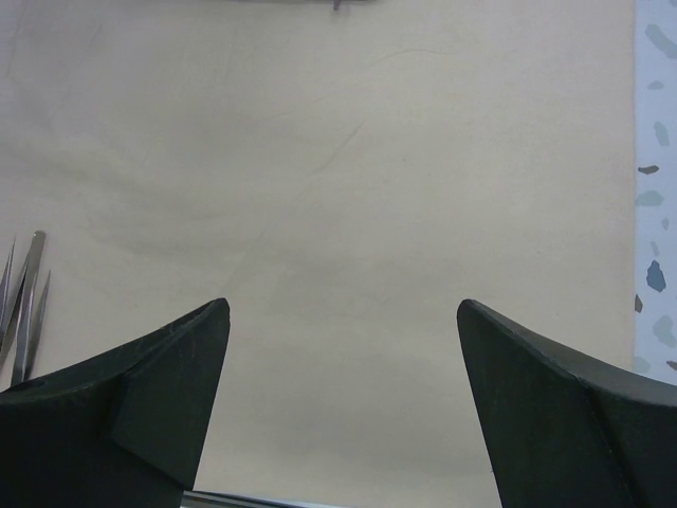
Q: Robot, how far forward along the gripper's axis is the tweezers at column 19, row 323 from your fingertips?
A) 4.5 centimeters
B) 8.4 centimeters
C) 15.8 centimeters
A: B) 8.4 centimeters
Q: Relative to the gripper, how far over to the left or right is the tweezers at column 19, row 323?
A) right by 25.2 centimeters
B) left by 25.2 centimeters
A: B) left by 25.2 centimeters
